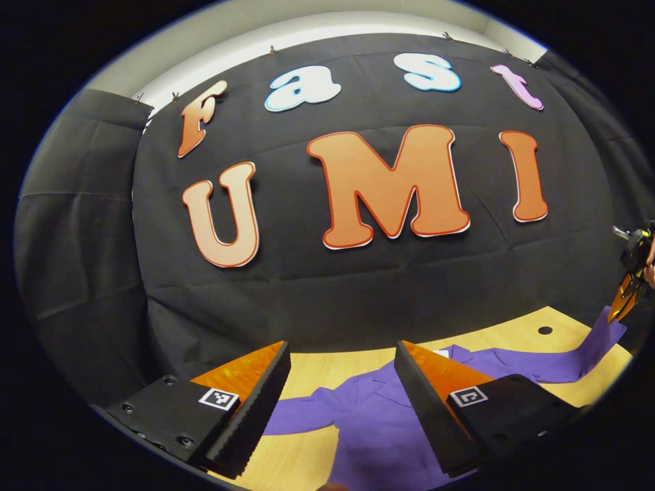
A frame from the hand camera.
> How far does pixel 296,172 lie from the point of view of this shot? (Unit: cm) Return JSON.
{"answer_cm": 54.8}
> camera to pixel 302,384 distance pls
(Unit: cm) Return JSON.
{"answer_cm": 50.4}
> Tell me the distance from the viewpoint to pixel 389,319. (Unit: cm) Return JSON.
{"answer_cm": 61.1}
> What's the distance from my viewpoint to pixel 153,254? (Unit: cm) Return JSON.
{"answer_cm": 66.1}
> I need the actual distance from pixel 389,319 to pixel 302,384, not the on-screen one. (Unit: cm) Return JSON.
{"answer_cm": 34.6}
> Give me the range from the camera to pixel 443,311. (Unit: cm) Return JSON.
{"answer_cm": 58.0}
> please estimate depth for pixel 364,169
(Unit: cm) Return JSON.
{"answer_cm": 50.5}
